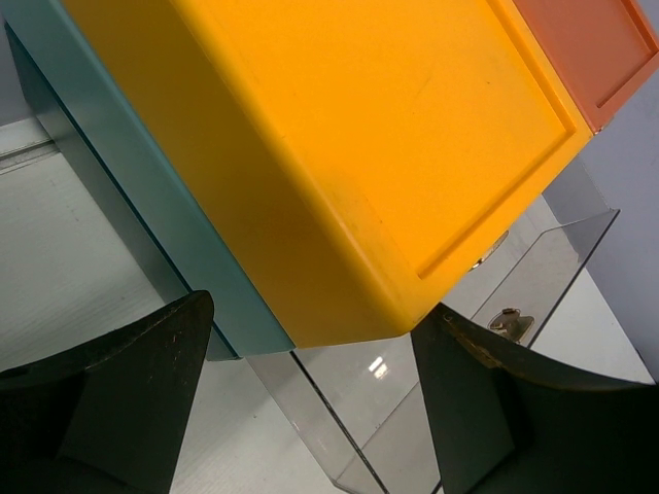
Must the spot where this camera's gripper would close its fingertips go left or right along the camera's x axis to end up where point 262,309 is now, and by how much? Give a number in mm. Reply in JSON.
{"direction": "left", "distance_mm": 23}

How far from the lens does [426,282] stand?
0.12 metres

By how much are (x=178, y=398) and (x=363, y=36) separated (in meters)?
0.13

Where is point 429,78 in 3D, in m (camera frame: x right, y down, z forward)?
(0.040, -0.067, 0.152)

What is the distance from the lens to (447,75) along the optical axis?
0.518ft

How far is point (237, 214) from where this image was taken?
0.488 feet

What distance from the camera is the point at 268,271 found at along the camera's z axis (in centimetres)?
15.5

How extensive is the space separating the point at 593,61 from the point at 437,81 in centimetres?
14.1

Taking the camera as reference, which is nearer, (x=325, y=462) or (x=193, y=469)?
(x=193, y=469)

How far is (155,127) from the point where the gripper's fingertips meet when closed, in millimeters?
92

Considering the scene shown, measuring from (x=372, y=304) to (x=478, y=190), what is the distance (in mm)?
65

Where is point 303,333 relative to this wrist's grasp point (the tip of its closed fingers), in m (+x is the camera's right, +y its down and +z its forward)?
(-0.003, 0.016, 0.014)

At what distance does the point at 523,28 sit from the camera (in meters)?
0.19

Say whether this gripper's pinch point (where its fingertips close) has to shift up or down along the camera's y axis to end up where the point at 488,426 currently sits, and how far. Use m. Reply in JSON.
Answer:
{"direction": "down", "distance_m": 0.018}

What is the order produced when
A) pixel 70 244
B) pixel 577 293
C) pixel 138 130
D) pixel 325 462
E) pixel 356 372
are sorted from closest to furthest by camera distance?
pixel 138 130 < pixel 70 244 < pixel 325 462 < pixel 356 372 < pixel 577 293

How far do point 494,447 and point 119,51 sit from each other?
17.1cm

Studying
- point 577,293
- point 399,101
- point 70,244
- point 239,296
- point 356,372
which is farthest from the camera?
point 577,293

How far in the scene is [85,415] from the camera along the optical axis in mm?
72

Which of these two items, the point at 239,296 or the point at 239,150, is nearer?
the point at 239,150

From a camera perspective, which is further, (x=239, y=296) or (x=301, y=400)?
(x=301, y=400)

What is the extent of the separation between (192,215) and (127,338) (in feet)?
0.30

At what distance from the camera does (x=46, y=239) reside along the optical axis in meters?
0.27

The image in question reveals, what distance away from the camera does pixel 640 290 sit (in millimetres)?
623

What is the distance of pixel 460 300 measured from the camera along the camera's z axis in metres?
0.45

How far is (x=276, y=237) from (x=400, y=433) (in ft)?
0.96

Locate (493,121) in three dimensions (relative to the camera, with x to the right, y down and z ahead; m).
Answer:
(0.070, -0.054, 0.165)

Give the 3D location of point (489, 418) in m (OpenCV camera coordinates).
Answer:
(0.033, 0.033, 0.079)
